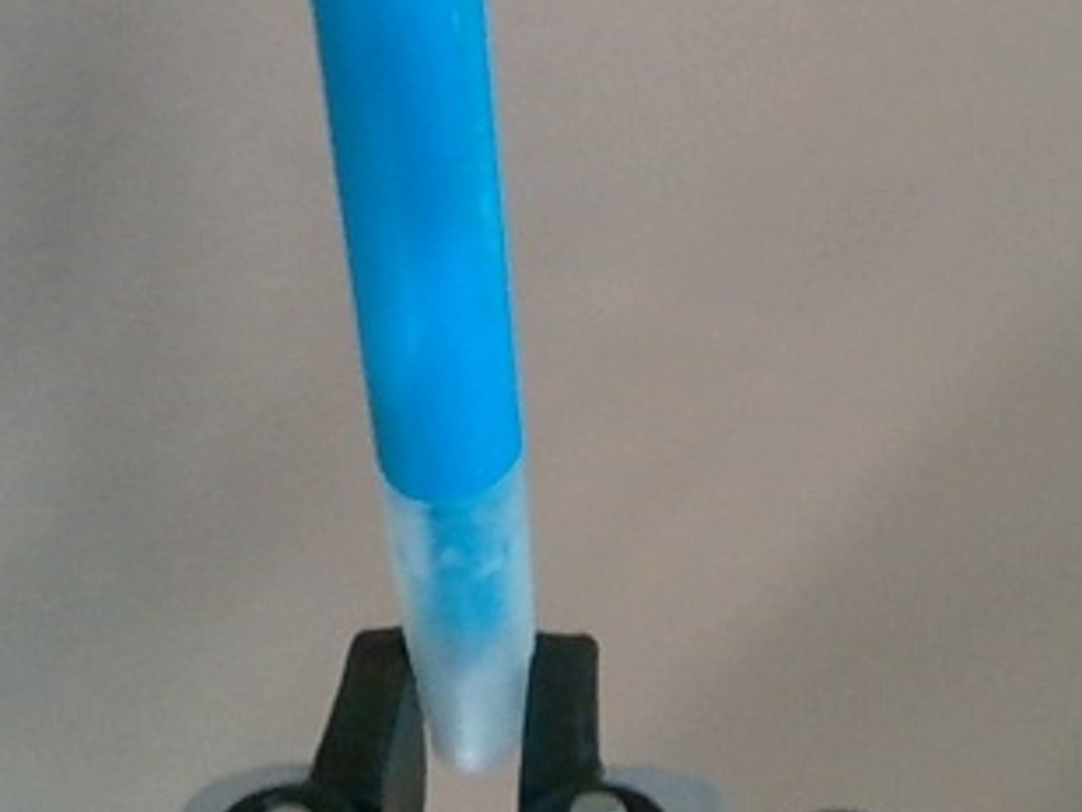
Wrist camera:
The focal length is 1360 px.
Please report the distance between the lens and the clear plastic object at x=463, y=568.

I'd estimate 5.4 inches.

